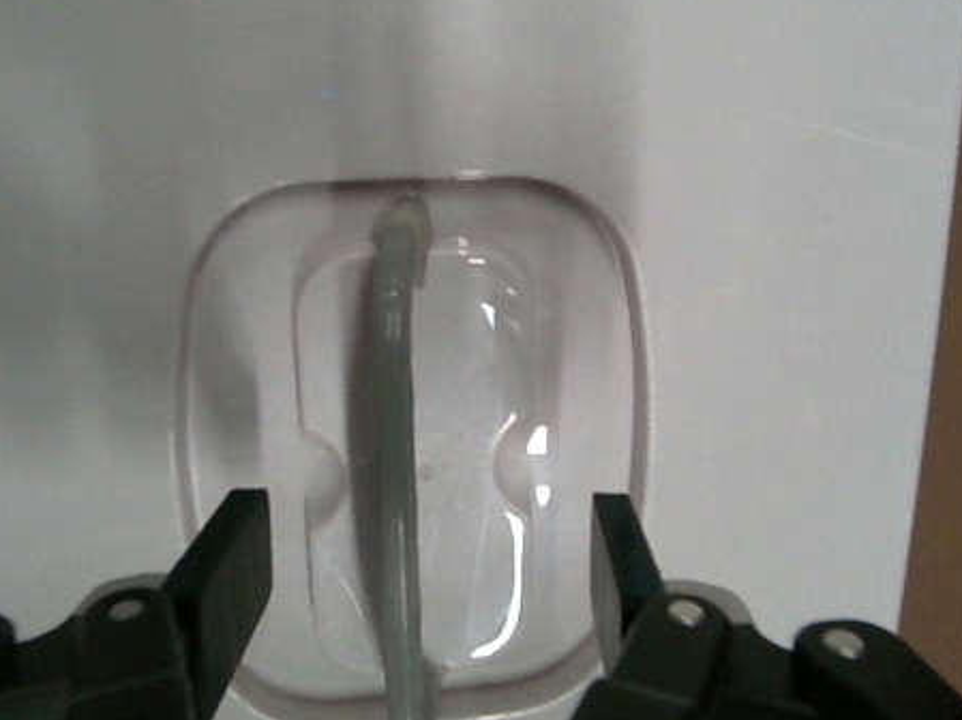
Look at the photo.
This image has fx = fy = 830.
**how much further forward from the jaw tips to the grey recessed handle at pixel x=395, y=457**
Roughly 2.8 centimetres.

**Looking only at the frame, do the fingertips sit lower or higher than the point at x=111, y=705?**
Higher.

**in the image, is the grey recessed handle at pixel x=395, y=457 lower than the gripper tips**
No.

